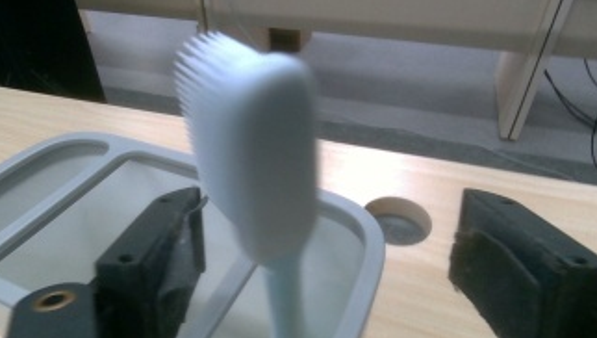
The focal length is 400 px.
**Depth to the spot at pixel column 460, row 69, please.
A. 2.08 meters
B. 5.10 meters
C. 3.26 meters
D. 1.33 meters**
A

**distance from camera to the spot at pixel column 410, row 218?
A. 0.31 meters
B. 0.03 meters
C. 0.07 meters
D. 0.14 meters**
A

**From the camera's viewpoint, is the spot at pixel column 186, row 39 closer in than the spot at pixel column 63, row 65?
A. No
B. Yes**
A

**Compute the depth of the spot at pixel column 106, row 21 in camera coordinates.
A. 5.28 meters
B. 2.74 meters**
B

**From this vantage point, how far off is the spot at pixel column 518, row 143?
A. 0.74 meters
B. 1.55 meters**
B

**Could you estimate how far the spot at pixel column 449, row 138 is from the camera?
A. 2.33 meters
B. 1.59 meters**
B

